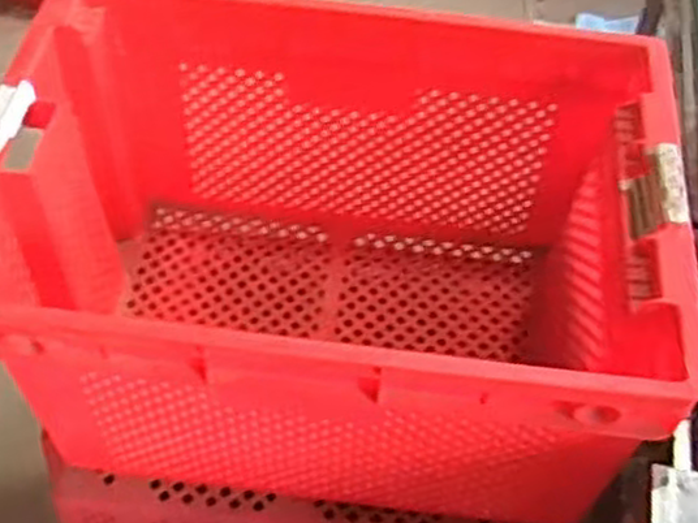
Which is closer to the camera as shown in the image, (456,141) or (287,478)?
(287,478)

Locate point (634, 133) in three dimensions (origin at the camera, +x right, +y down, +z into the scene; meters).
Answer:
(0.262, -0.118, 0.890)

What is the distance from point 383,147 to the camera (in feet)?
3.631

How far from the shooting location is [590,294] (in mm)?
905

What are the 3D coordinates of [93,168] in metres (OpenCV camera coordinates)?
(-0.286, -0.104, 1.076)

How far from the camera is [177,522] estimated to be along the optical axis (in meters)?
1.001

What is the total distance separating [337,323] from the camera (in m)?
1.113

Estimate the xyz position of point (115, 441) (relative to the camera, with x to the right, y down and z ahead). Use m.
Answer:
(-0.228, 0.176, 0.942)

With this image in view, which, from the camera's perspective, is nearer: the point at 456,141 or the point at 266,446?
the point at 266,446

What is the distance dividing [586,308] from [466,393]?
0.695ft

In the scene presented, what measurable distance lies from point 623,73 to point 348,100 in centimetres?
29.2

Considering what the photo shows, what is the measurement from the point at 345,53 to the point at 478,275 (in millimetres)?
312

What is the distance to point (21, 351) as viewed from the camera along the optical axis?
778 mm

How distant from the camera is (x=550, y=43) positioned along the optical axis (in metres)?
0.973

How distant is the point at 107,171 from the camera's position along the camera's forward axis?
1093mm

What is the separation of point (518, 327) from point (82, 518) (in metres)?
0.520

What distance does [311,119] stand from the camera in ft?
3.553

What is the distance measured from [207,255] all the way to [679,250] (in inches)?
22.83

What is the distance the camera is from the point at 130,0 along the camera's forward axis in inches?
39.22

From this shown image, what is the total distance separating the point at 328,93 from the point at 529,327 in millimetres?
348
